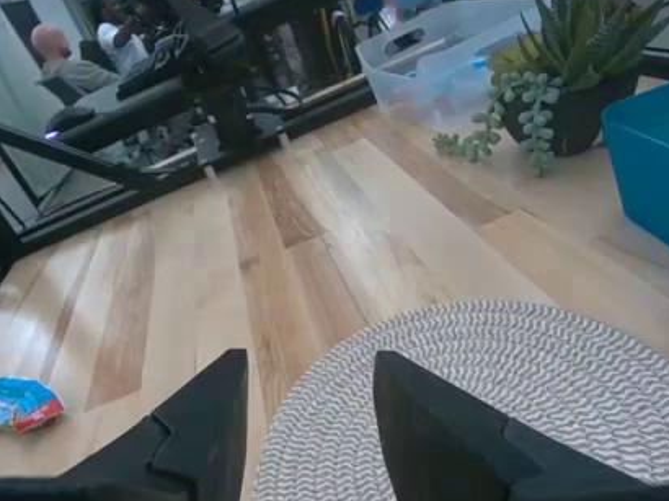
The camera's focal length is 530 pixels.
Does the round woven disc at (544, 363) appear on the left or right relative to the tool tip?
With the gripper as reference, the round woven disc at (544, 363) sits to the right.
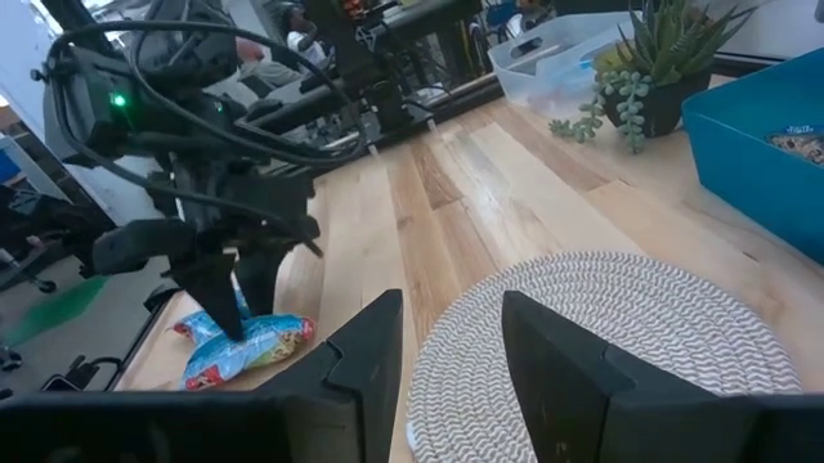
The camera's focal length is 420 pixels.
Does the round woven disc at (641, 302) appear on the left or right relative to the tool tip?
With the gripper as reference, the round woven disc at (641, 302) sits to the right.
